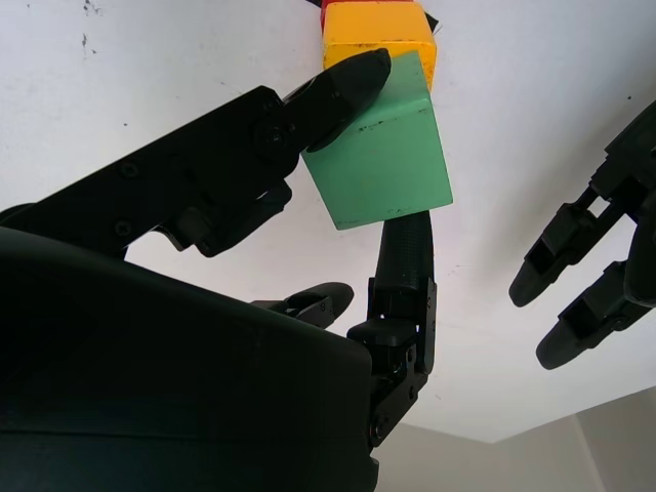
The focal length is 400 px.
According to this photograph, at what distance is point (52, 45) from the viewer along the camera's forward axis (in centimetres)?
26.3

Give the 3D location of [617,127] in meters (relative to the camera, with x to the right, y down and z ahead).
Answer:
(0.208, -0.088, 0.295)

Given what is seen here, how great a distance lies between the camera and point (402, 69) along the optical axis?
5.49 inches

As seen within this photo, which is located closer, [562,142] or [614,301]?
[614,301]

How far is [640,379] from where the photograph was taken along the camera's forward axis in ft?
1.930

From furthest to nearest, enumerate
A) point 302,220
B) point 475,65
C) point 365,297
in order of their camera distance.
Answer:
point 365,297 → point 302,220 → point 475,65

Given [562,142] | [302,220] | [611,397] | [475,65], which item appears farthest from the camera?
[611,397]

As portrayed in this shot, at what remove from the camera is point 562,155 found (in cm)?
31.4

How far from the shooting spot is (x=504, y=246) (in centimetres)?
39.0

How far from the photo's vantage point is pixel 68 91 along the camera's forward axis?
0.941 feet

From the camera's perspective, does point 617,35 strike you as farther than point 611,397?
No

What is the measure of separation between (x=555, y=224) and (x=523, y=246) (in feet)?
0.420

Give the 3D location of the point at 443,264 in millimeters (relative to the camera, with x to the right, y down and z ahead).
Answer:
(110, 18, 414)

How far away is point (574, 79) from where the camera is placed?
0.270 m

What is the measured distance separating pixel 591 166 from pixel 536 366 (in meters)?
0.351

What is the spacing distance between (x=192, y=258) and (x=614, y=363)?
0.572 metres

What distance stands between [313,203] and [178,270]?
177 millimetres

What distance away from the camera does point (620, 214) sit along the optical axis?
0.241 m

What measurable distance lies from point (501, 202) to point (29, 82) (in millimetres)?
376

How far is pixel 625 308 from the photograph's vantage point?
22.4cm

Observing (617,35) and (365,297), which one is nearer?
(617,35)

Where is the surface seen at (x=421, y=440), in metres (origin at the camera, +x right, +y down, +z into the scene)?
(0.164, 0.372, 0.772)

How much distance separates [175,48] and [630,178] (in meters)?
0.289
